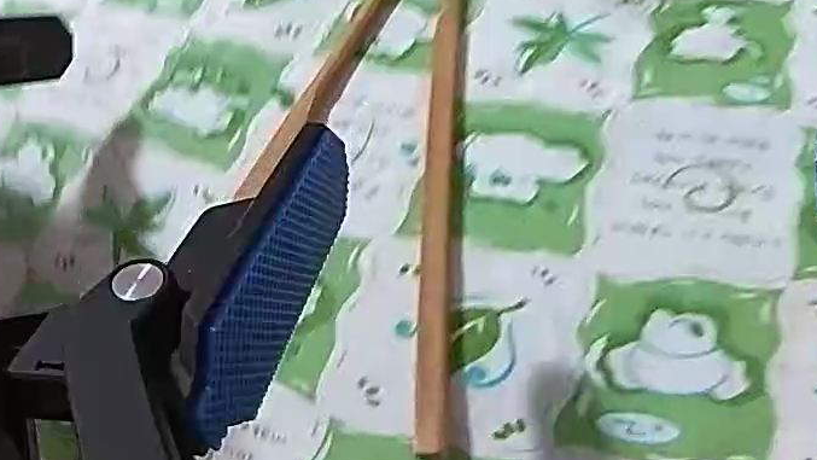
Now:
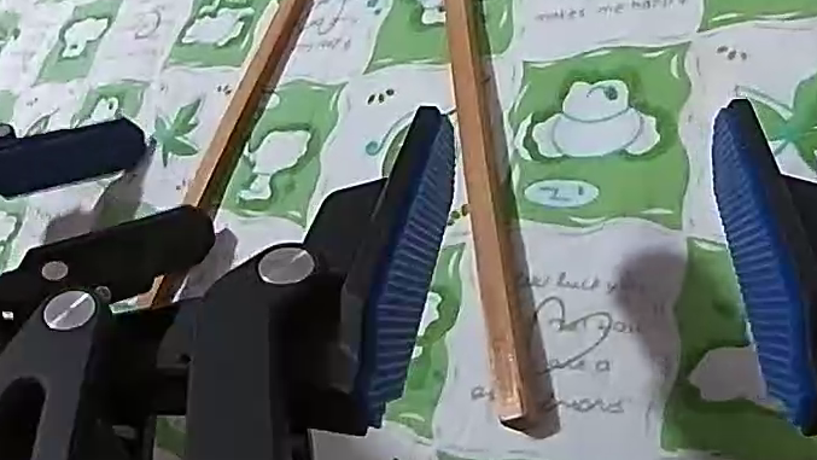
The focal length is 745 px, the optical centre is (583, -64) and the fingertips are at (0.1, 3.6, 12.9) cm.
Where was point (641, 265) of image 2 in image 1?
out of view
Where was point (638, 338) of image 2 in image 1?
out of view
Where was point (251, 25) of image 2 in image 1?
[243, 122]
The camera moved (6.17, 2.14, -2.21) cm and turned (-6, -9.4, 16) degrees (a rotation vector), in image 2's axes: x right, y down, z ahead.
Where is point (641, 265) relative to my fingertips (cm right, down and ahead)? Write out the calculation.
Same point in image 1: out of view, so can't triangulate
Estimated depth ≈ 13.5 cm
Right of the camera ≈ 1.1 cm
Down from the camera ≈ 6.4 cm
From the fingertips = (right, down, depth) − fingertips = (1.1, 6.4, 13.5) − (0.1, 3.6, 12.9) = (1.0, 2.8, 0.6) cm
If I closed now, would that point be between the fingertips? no
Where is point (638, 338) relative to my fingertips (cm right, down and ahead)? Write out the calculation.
Same point in image 1: out of view, so can't triangulate
Estimated depth ≈ 12.5 cm
Right of the camera ≈ 1.0 cm
Down from the camera ≈ 7.5 cm
From the fingertips = (right, down, depth) − fingertips = (1.0, 7.5, 12.5) − (0.1, 3.6, 12.9) = (0.9, 3.9, -0.4) cm
If I closed now, would that point be between the fingertips? no
